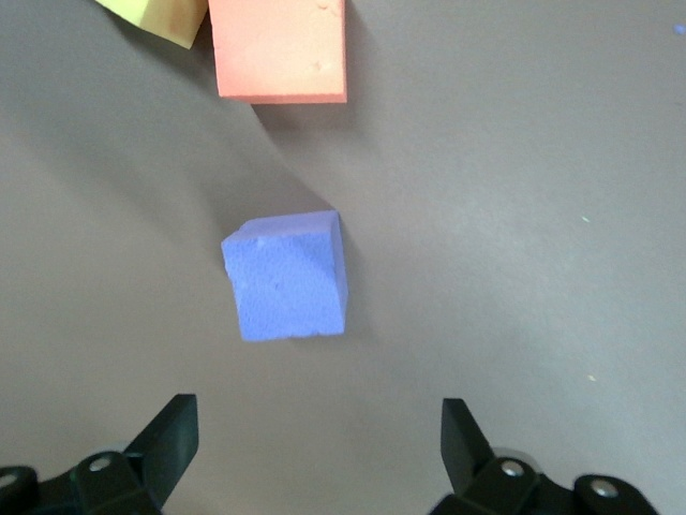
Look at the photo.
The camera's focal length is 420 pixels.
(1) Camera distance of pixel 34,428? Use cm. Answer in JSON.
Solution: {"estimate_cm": 32.9}
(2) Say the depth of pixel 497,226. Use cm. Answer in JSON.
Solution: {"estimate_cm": 26.9}
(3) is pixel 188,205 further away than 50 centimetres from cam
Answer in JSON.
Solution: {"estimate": false}
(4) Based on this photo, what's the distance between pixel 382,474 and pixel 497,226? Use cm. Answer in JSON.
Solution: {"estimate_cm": 21.7}
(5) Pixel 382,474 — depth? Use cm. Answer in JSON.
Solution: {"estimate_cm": 33.5}
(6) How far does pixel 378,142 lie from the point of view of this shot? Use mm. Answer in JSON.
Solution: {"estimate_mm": 255}
